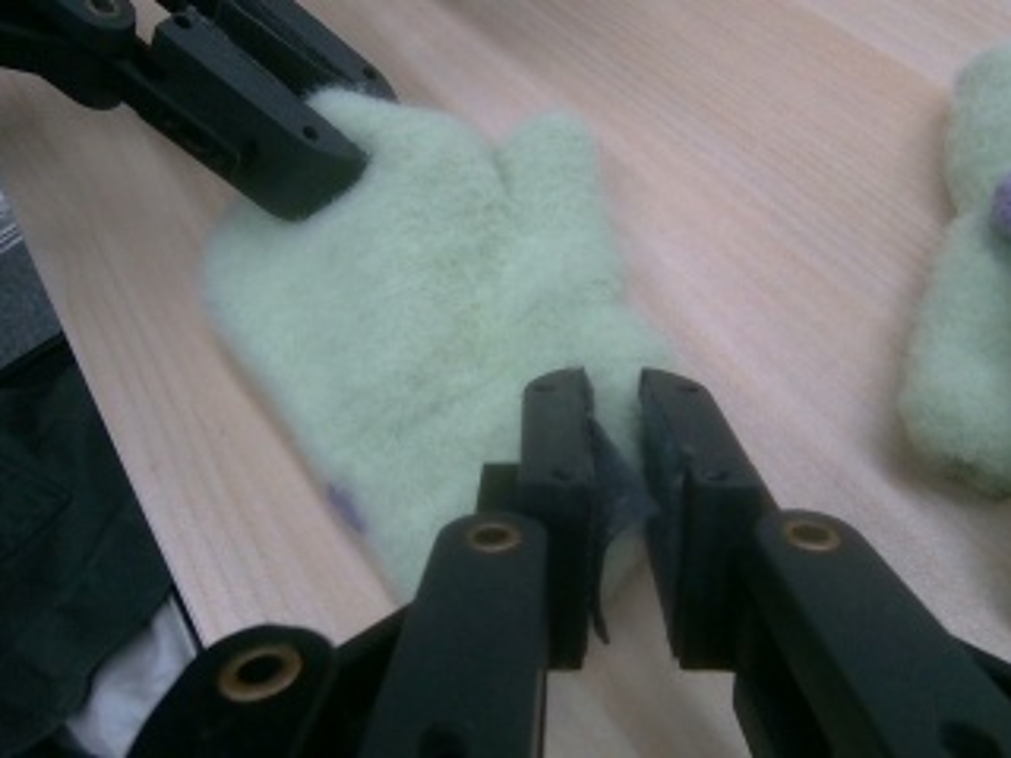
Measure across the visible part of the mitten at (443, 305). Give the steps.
Actual size ≈ 6.6 cm
Edges: (265, 395), (609, 223)
Apparent size = sqrt((609 - 265)^2 + (395 - 223)^2) = 385 px
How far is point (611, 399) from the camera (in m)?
0.093
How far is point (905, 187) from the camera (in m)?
0.141
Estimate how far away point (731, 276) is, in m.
0.138
